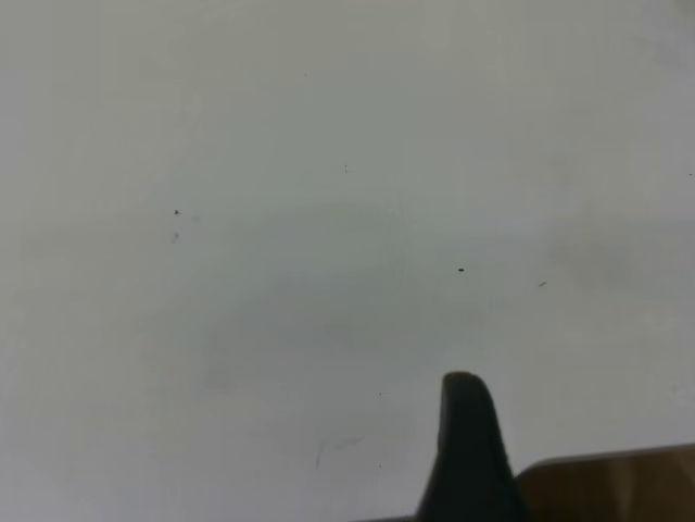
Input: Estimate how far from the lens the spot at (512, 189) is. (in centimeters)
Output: 50.5 centimeters
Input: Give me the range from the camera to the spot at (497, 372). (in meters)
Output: 0.446 meters
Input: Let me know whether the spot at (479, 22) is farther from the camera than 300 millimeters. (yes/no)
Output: yes
